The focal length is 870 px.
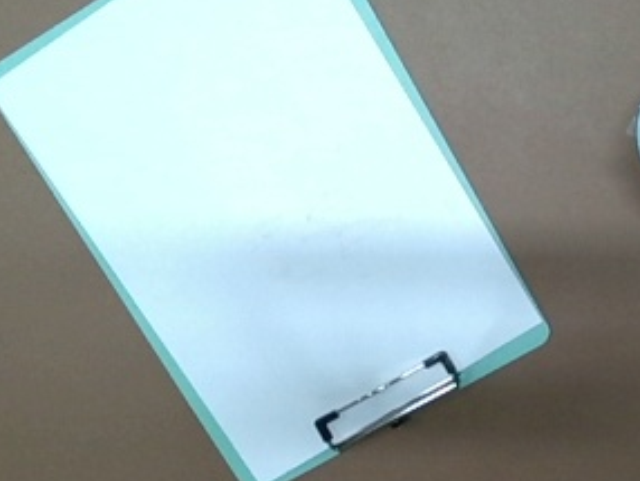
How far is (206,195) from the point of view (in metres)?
0.54

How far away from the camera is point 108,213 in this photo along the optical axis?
1.800 ft

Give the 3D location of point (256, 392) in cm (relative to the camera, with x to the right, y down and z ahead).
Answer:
(-4.0, 9.7, 55.1)

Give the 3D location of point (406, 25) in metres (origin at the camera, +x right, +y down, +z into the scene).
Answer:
(0.051, -0.125, 0.514)

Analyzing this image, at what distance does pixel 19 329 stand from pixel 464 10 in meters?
0.34

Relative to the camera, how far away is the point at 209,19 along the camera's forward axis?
20.71 inches

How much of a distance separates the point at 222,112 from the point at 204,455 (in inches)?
8.56

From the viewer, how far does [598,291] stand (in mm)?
518

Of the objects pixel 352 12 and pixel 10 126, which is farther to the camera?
pixel 10 126

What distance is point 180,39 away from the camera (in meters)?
0.53

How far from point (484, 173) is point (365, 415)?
0.17m

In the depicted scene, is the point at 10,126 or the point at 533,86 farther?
the point at 10,126

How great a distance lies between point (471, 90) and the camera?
514mm

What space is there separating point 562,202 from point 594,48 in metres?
0.09

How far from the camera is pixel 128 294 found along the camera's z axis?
1.817ft

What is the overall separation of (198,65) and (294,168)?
82 mm

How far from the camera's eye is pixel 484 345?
52.9 cm

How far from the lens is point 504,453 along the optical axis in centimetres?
53.9

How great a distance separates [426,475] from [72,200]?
0.28 meters

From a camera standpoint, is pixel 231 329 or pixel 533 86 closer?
pixel 533 86

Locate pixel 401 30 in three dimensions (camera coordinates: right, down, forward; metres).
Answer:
(0.049, -0.122, 0.515)
